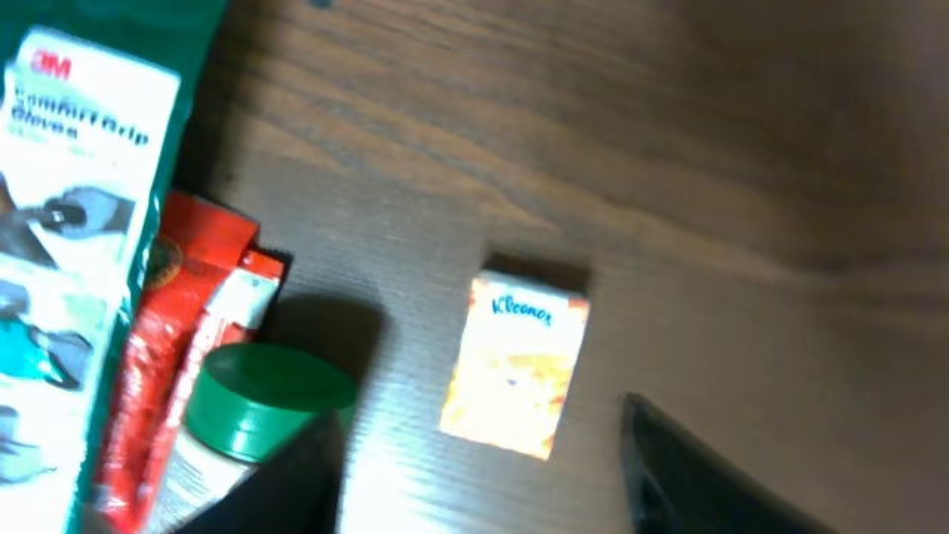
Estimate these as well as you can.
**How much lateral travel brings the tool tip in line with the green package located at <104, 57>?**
Left by 14.0 cm

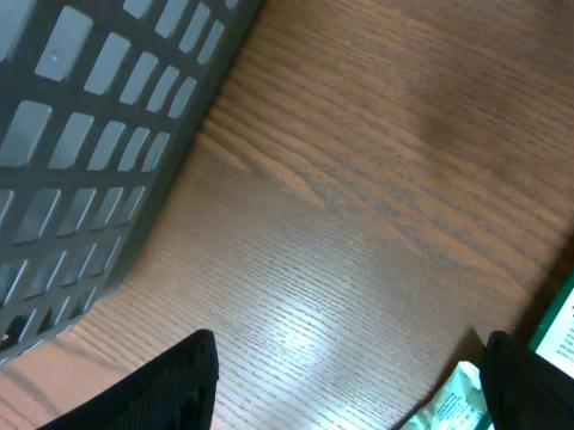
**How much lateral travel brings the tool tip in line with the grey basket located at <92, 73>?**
Left by 10.2 cm

